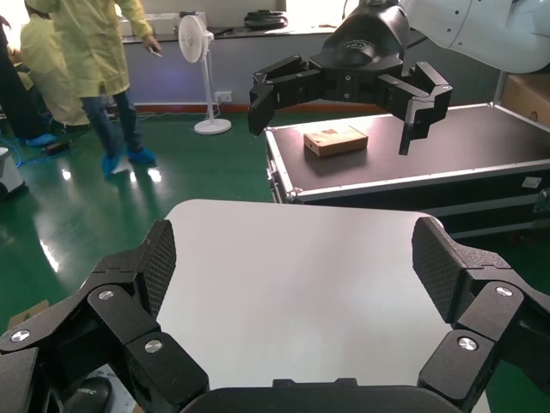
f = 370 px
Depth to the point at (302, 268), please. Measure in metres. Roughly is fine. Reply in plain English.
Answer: Along the camera's viewing axis, the point at (302, 268) is 0.53 m out.
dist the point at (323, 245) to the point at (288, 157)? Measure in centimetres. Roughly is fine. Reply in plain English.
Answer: Between the point at (323, 245) and the point at (288, 157), the distance is 127 cm.
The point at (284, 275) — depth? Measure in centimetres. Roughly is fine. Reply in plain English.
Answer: The point at (284, 275) has a depth from the camera of 52 cm.
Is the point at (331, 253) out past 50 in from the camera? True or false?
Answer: False.
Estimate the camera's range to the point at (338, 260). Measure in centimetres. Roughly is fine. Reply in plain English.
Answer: The point at (338, 260) appears at a camera distance of 54 cm.
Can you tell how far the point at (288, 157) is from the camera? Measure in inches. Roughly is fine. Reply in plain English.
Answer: In camera coordinates, the point at (288, 157) has a depth of 70 in.
